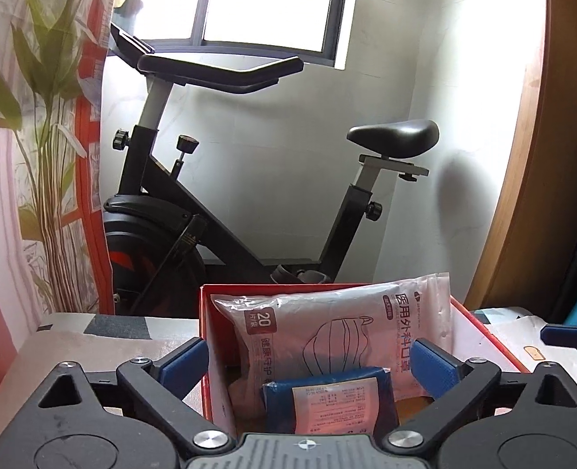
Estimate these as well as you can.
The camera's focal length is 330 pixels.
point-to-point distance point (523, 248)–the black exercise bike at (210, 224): 30 inches
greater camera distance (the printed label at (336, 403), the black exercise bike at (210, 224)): The black exercise bike
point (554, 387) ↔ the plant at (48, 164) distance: 23 inches
